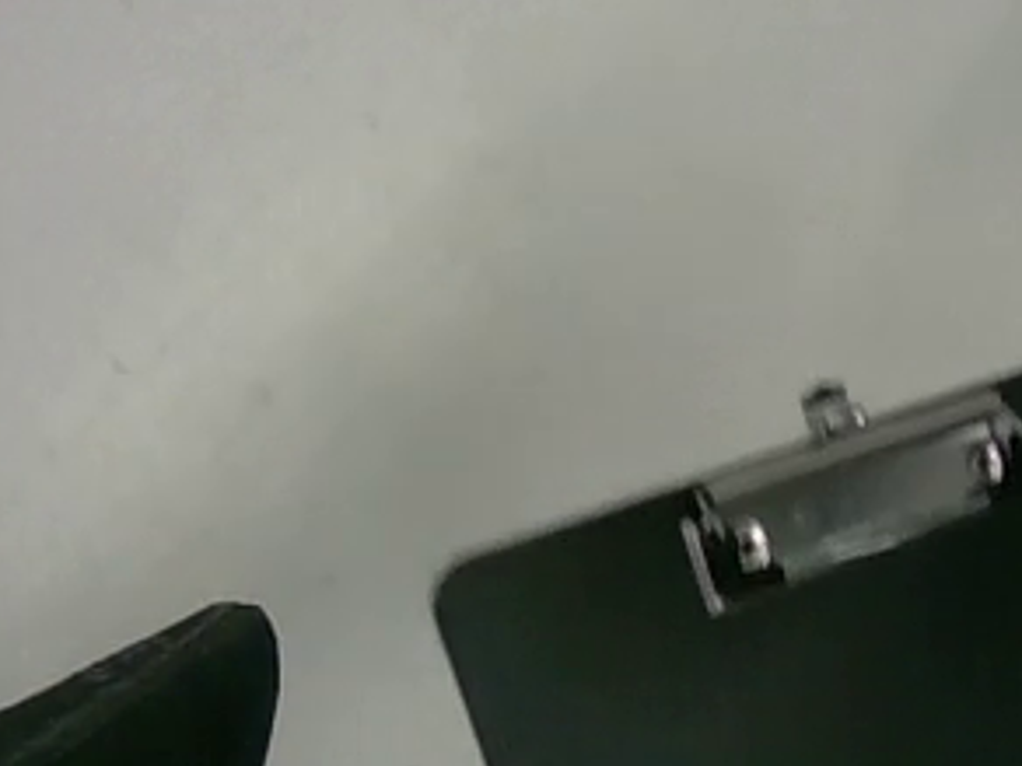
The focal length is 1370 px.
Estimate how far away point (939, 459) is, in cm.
34.6
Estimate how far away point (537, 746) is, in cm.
28.9
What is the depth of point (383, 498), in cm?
28.4
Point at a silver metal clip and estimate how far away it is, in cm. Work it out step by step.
Position in the image: (820, 505)
Edges: (816, 386), (877, 550)
Apparent size = √((877 − 816)² + (550 − 386)²) = 175 px
Physical size ≈ 4.3 cm
Depth = focal length × physical size ÷ apparent size = 1370 × 4.3 ÷ 175 = 33.7 cm
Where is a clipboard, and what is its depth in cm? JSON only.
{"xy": [743, 690], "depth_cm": 31.2}
